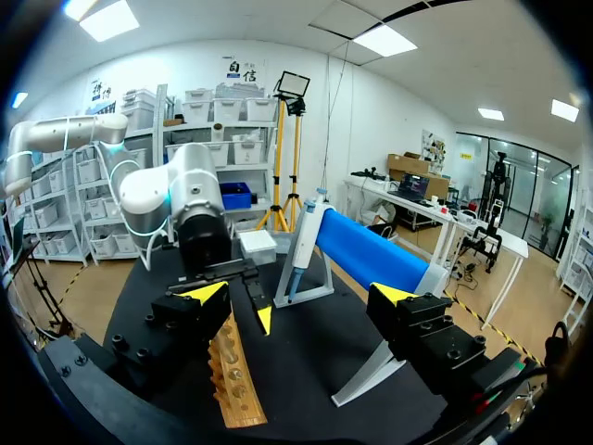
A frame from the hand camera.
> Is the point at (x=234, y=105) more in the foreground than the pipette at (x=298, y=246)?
no
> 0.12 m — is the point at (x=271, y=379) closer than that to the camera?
no
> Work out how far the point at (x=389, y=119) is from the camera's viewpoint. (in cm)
about 284.3 cm
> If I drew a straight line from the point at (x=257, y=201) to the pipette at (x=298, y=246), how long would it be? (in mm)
about 1748 mm
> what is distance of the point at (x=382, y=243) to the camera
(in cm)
about 22.5 cm
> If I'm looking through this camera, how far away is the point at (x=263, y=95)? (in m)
about 2.028 m
